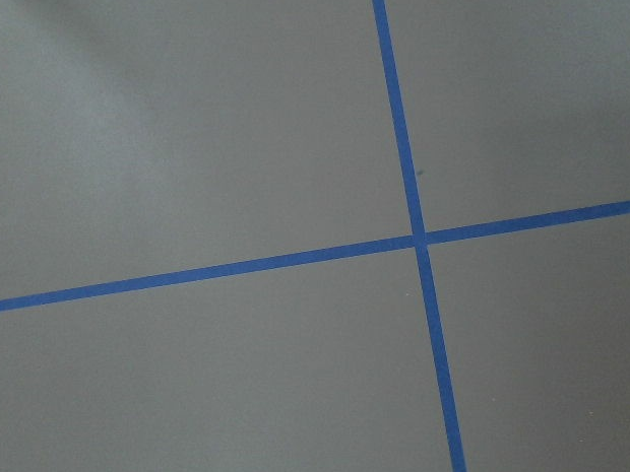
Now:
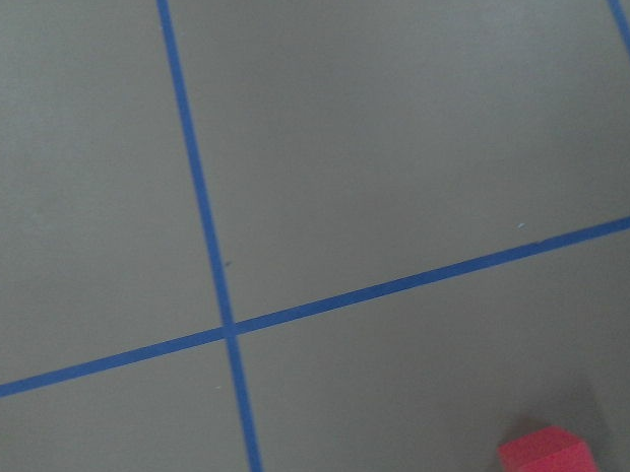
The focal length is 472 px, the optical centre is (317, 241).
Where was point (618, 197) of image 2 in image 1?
out of view
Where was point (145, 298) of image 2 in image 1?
[335, 200]
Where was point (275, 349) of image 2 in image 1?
[467, 263]
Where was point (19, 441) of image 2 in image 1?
[205, 326]
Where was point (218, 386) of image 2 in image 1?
[405, 294]
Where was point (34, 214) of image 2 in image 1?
[228, 109]
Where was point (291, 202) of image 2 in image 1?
[494, 113]
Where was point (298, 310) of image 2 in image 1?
[494, 225]
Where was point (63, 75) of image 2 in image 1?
out of view
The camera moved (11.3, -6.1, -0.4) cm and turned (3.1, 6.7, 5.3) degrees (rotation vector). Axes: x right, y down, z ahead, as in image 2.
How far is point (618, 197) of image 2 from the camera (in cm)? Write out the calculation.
Same point in image 1: out of view, so can't triangulate
Depth by eye ≈ 40.8 cm
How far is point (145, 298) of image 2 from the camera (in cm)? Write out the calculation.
Same point in image 1: (335, 200)
Lens distortion: small
Without the rotation = (335, 200) rotated by (-3.1, -6.7, -5.3) degrees = (277, 227)
Parallax in x = 277 - 145 = 132 px
Pixels from centre = 277 - 317 = -40 px
Depth = (focal length × move right - pixels from centre × move ahead) / parallax = (472 × 11.3 - (-40) × (-0.4)) / 132 = (5333.6 - 16) / 132 = 5317.6 / 132 = 40.3 cm
